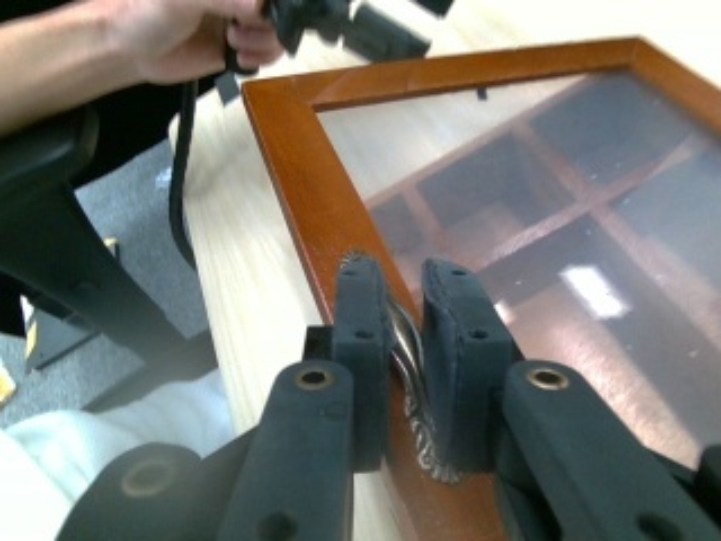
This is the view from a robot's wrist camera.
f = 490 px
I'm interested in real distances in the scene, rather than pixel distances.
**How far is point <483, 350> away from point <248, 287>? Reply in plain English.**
Roughly 27 centimeters in a straight line.

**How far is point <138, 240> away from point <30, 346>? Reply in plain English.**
Roughly 54 centimeters in a straight line.

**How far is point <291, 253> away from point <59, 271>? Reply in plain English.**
Roughly 24 centimeters in a straight line.

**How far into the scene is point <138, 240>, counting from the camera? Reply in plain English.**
It's roughly 177 centimeters from the lens.

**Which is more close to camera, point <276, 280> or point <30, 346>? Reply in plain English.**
Looks like point <276, 280>.

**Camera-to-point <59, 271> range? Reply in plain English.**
43 centimeters.

